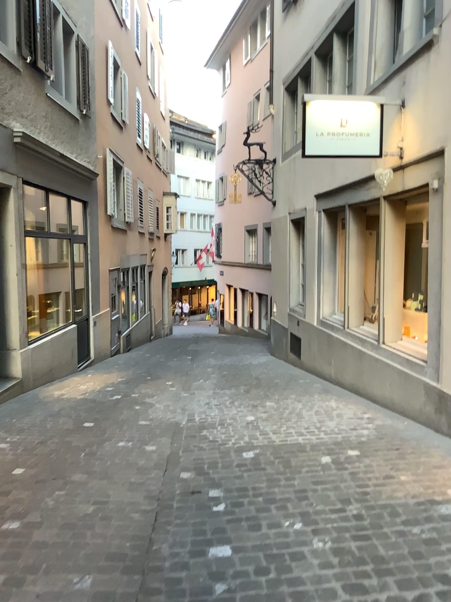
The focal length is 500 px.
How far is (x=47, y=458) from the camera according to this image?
3.79 metres

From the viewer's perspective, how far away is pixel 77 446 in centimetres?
409

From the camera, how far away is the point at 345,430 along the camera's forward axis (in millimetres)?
4559

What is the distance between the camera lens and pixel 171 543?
2.59 metres

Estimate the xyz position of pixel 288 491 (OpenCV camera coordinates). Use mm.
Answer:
(415, 1268, 3203)

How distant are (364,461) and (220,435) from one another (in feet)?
4.37

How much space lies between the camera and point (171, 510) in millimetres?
2971

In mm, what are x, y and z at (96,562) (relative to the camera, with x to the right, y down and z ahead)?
(-614, 1280, 2381)

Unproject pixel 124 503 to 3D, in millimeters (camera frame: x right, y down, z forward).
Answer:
(-613, 1278, 3047)

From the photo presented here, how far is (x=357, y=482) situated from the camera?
3316 millimetres

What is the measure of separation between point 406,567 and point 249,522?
0.87 m

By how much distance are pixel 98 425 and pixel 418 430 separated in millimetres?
2959

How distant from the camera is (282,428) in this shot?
15.4 ft

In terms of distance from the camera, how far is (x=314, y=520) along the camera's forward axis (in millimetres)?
2795

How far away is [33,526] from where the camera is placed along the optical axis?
8.85 ft
